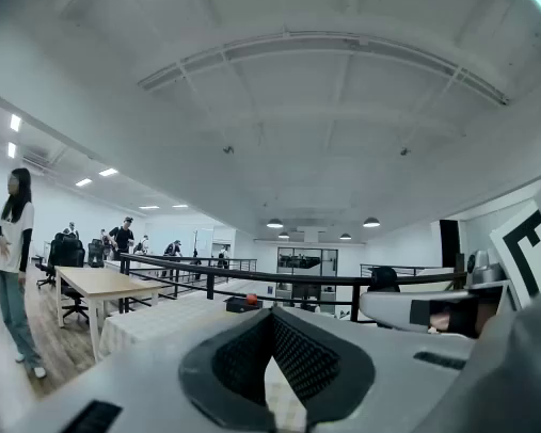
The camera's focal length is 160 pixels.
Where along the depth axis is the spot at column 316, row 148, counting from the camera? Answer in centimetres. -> 384.2 cm
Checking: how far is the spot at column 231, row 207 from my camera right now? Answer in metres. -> 5.419 m
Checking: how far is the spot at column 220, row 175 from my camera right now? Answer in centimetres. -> 451.5 cm
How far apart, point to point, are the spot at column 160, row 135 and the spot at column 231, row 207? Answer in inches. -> 126.7 in
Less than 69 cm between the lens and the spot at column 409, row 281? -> no
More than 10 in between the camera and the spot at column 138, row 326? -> yes
